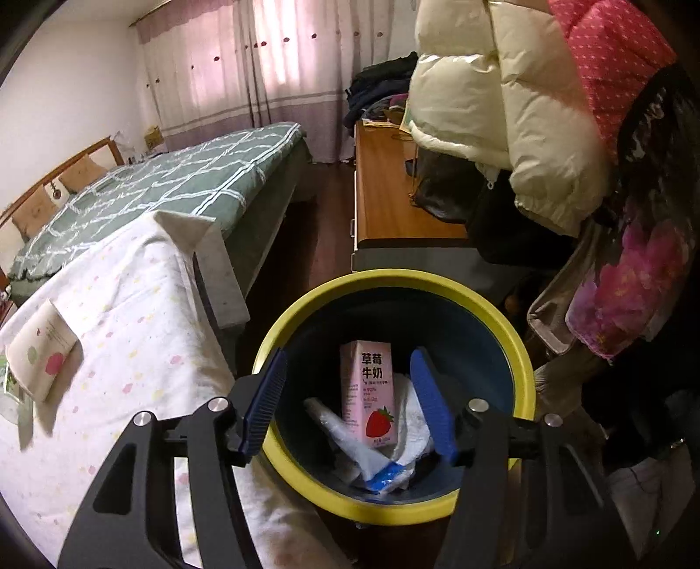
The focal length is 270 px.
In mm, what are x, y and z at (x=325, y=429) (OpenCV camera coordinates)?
(-23, 152, 257)

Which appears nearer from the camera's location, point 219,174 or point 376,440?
point 376,440

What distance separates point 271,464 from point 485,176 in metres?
0.367

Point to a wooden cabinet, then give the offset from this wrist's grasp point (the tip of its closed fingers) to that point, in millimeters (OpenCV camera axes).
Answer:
(393,188), offset (135, -318, 609)

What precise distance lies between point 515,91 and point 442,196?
1.415ft

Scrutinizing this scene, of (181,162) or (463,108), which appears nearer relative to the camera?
(463,108)

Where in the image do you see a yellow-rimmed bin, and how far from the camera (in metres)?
(393,280), 0.276 metres

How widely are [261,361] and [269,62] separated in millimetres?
2992

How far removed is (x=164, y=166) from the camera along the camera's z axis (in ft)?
4.815

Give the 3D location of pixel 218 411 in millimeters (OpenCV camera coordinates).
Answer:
(-38, 37, 67)

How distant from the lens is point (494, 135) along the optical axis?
0.671 ft

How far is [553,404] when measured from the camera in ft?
0.941

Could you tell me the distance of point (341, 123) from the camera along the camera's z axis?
2.346 metres

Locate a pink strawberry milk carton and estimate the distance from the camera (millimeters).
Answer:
(369, 394), 271 millimeters

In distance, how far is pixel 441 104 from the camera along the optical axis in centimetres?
22.6

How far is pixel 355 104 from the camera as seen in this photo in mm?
1888

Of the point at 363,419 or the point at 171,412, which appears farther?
the point at 363,419

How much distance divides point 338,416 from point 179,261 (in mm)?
255

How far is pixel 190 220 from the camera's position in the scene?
34.7 centimetres

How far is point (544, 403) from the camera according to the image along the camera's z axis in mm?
299
